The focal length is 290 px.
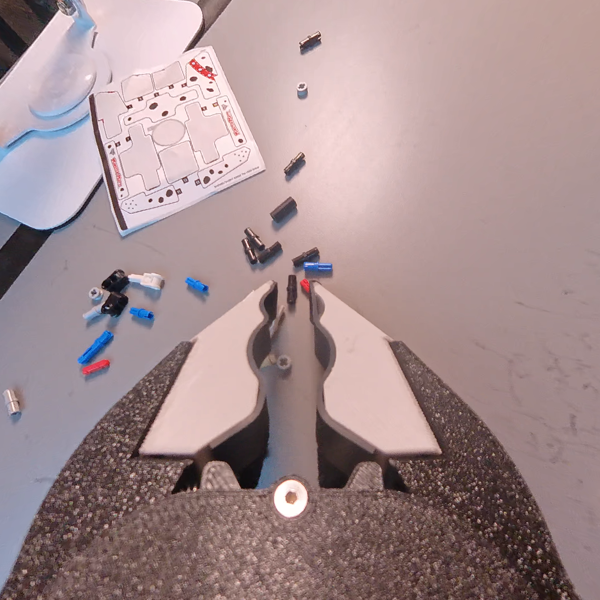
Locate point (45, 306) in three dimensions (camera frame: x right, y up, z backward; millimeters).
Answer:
(-170, -5, -191)

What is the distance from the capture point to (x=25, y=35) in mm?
1589

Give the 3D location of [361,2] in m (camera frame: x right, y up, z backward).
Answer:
(0.045, 0.215, -0.223)

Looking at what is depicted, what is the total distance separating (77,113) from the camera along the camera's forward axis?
23.4 centimetres

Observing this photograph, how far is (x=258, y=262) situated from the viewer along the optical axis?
0.566ft

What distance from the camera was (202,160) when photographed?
20.0cm

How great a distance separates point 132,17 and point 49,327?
27.6 cm

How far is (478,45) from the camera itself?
0.191 meters

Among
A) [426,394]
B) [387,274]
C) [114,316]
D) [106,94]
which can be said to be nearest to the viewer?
[426,394]

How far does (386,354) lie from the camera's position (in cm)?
9.0

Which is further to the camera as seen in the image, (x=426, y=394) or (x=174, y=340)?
(x=174, y=340)

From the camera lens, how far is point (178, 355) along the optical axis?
0.293ft

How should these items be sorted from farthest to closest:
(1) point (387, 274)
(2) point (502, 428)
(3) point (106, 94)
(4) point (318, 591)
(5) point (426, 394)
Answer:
1. (3) point (106, 94)
2. (1) point (387, 274)
3. (2) point (502, 428)
4. (5) point (426, 394)
5. (4) point (318, 591)

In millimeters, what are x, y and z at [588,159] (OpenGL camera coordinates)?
(151, 73, -155)

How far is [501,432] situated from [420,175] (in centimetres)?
14.0

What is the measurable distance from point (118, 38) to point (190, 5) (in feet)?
0.223

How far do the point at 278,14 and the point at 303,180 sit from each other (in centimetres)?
15.6

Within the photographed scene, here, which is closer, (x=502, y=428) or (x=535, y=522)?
(x=535, y=522)

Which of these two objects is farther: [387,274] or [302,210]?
[302,210]

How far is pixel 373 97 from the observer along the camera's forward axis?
0.194 metres

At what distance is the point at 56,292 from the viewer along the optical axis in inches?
7.62

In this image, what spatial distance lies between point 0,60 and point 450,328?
256.9cm

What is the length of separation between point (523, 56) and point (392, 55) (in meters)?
0.078
